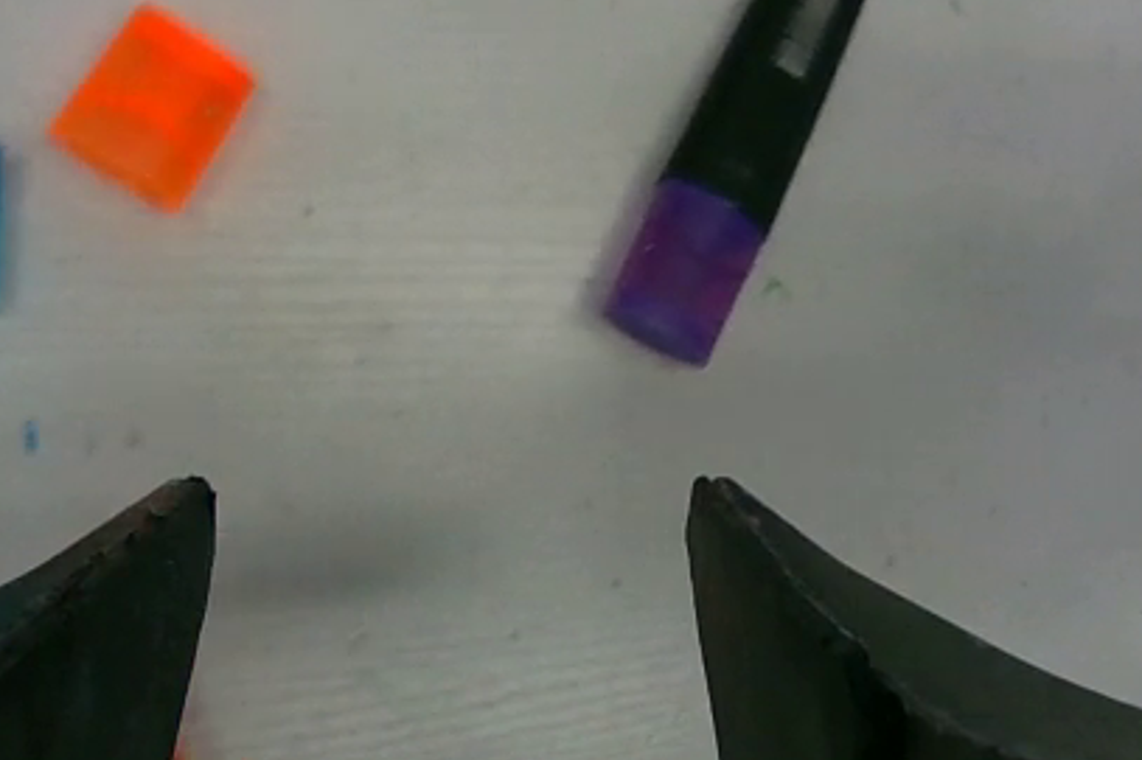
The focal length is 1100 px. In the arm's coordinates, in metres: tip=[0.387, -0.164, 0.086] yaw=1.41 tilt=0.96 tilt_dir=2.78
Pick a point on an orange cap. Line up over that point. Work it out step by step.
Orange cap: pixel (152, 113)
Spot straight below the gripper: (379, 469)
Gap right in the picture: about -0.045 m
Gap up in the picture: about 0.065 m
Picture right, in the arm's axes = (cos(yaw), sin(yaw)) = (cos(1.41), sin(1.41)) = (0.160, 0.987)
Picture up, in the arm's axes = (-sin(yaw), cos(yaw)) = (-0.987, 0.160)
Move = gap right * picture right + gap up * picture up = -0.045 * (0.160, 0.987) + 0.065 * (-0.987, 0.160) = (-0.071, -0.034) m
Target = tip + move = (0.387, -0.164) + (-0.071, -0.034) = (0.316, -0.198) m
Distance to move = sqrt((-0.071)^2 + (-0.034)^2) = 0.079 m
Lined up before the move (within 0.02 m)? 0.079 >= 0.02, so no
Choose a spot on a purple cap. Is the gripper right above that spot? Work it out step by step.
Purple cap: pixel (688, 265)
Spot straight below the gripper: (379, 469)
Gap right in the picture: about 0.061 m
Gap up in the picture: about 0.042 m
Picture right, in the arm's axes = (cos(yaw), sin(yaw)) = (cos(1.41), sin(1.41)) = (0.160, 0.987)
Picture up, in the arm's axes = (-sin(yaw), cos(yaw)) = (-0.987, 0.160)
Move = gap right * picture right + gap up * picture up = 0.061 * (0.160, 0.987) + 0.042 * (-0.987, 0.160) = (-0.032, 0.067) m
Target = tip + move = (0.387, -0.164) + (-0.032, 0.067) = (0.355, -0.097) m
Distance to move = sqrt((-0.032)^2 + 0.067^2) = 0.074 m
Lined up (within 0.02 m)? 0.074 >= 0.02, so no
